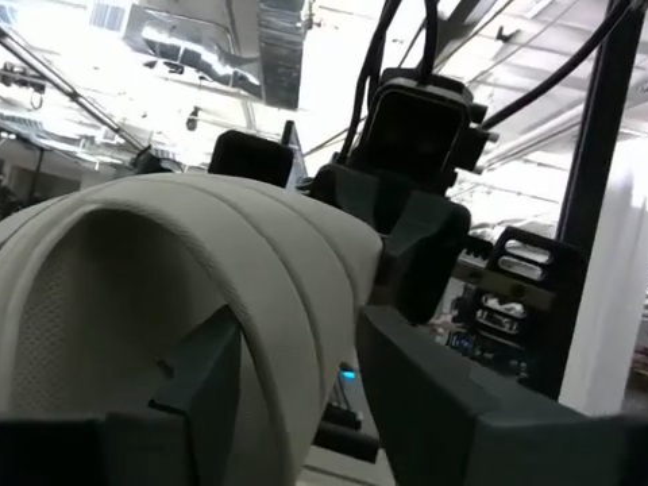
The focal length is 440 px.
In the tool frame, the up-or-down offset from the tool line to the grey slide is 9 mm up.
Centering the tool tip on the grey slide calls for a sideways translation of 53 mm to the left.
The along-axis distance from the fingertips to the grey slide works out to 7 mm.
